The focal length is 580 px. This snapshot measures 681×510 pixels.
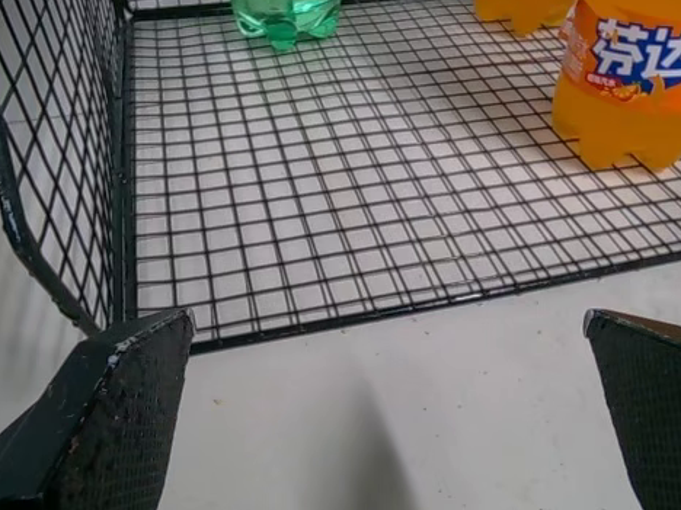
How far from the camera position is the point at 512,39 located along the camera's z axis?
33.8 centimetres

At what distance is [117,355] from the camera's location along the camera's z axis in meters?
0.07

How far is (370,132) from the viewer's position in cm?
26.4

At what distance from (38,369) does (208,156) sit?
116 mm

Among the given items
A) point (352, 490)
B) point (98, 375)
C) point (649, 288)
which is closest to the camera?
point (98, 375)

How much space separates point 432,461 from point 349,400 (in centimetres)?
2.8

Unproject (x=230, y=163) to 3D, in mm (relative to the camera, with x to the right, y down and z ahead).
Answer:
(-47, -39, 247)

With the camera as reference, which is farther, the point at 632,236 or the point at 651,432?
the point at 632,236

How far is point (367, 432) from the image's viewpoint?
0.505 ft

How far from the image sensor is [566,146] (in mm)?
261

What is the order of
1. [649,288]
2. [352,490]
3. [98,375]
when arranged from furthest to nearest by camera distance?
1. [649,288]
2. [352,490]
3. [98,375]

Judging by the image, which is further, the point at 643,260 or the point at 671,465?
the point at 643,260

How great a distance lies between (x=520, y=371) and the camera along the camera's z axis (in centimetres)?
16.8

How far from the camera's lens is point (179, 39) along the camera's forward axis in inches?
13.10

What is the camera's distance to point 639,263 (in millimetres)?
202

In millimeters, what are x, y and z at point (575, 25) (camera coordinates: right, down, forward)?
(94, -92, 233)

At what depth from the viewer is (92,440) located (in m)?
0.06

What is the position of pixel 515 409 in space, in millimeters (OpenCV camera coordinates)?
(49, 44, 159)

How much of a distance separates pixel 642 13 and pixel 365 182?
116mm

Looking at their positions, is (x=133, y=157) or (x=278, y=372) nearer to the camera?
(x=278, y=372)

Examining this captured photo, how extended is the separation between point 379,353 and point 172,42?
0.24 meters

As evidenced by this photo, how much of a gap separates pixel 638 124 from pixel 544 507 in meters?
0.16

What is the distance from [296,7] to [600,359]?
10.68 inches
